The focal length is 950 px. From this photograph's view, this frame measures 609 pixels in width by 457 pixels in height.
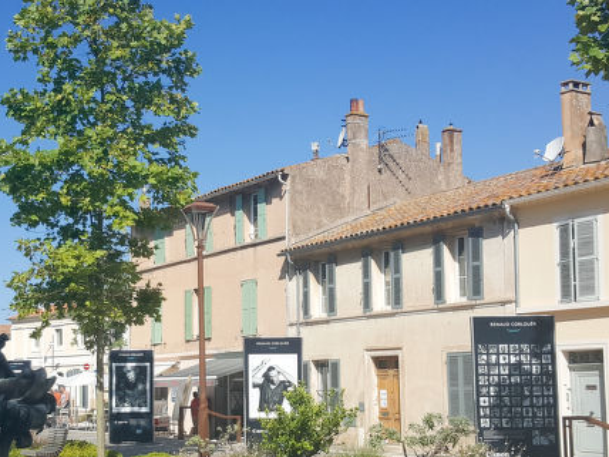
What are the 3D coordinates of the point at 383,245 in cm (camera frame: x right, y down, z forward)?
(228, 51, 2799)

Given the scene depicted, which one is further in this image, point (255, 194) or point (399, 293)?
point (255, 194)

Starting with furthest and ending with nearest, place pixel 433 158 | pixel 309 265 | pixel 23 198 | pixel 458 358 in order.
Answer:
1. pixel 433 158
2. pixel 309 265
3. pixel 458 358
4. pixel 23 198

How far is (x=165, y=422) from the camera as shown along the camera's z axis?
36.1m

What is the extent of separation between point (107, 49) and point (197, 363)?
57.2ft

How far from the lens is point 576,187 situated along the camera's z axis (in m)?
21.8

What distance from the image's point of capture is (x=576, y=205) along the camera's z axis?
22.3 meters

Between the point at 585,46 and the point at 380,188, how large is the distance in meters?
23.3

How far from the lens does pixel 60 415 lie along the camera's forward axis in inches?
1666

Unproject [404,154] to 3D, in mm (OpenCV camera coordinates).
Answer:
(3623, -2683, 35366)

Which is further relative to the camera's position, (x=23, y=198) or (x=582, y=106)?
(x=582, y=106)

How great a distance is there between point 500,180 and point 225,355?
11.5 m

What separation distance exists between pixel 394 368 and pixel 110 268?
426 inches

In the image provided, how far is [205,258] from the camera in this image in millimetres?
34523

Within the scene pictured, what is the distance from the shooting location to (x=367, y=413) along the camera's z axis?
2807 cm

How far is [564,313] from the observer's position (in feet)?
73.4

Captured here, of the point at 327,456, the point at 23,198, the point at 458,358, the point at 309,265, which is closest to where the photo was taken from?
the point at 327,456

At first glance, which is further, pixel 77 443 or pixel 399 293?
pixel 399 293

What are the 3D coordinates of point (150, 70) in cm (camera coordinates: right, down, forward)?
(-326, -333, 2001)

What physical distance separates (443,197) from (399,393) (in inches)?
245

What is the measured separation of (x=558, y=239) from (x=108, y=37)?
1120 cm

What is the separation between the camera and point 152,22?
65.3ft

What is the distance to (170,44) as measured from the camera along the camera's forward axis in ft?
65.9
